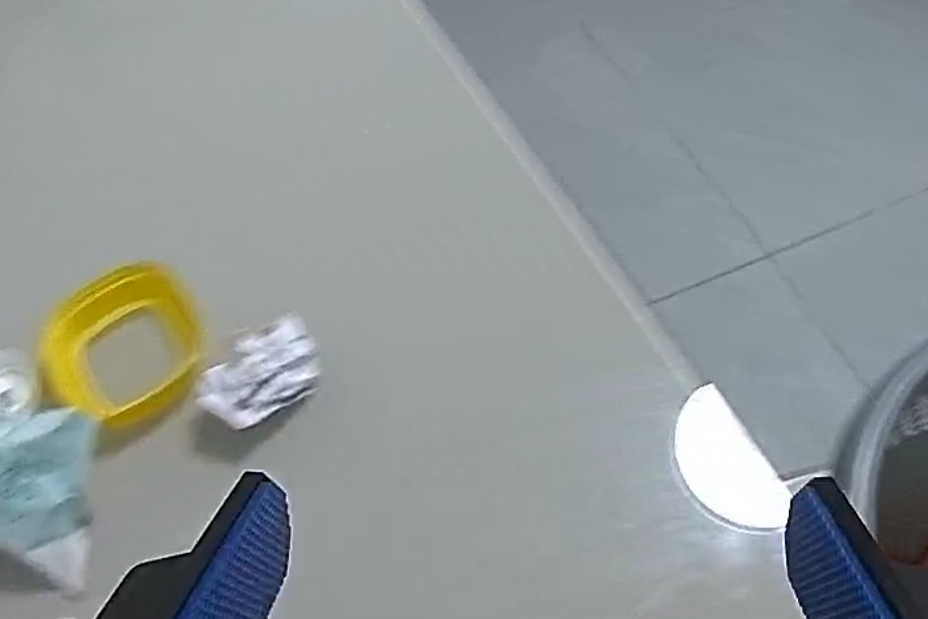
**Question:** For a person standing where the camera is and facing the same way, which hand, left or right, is nearer to the crumpled white wrapper?
**Answer:** Left

**Question:** Working leftmost-first in the camera view, which should be grasped before the other, the crumpled white wrapper or the pale blue crumpled packet at pixel column 7, row 472?
**Answer:** The pale blue crumpled packet

**Question:** If the robot shifts sideways to the camera's right, does it go toward or away from the pale blue crumpled packet at pixel column 7, row 472?
**Answer:** Away from

